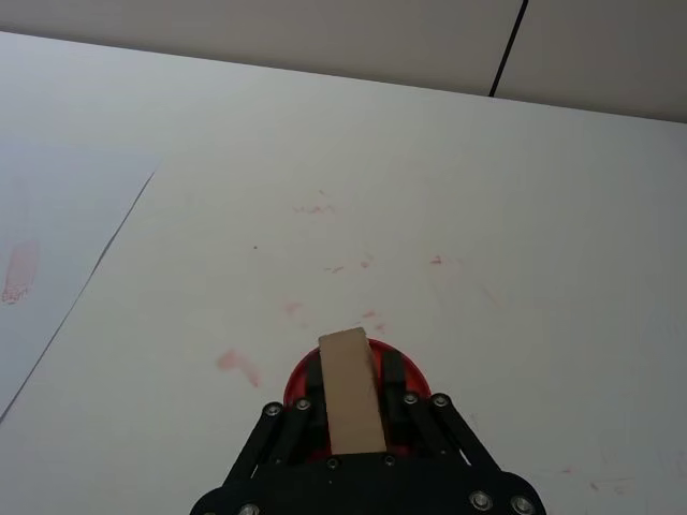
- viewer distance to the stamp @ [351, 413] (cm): 14
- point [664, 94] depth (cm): 38
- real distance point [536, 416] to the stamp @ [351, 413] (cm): 11
